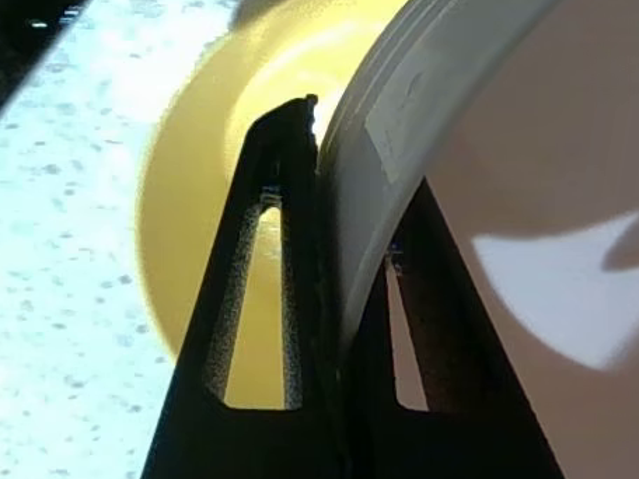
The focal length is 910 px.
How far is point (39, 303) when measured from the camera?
25.5 centimetres

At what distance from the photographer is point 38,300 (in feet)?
0.835

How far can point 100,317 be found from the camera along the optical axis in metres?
0.256

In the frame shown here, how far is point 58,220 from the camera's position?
242mm

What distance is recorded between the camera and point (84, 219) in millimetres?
241

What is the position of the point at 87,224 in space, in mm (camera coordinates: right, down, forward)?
(-63, -4, 242)

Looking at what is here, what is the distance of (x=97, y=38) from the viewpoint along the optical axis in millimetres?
217

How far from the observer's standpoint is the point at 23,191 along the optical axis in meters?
0.239

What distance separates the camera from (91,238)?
24.4 centimetres

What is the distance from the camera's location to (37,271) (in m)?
0.250

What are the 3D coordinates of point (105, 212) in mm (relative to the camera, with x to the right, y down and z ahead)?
(-57, -7, 240)
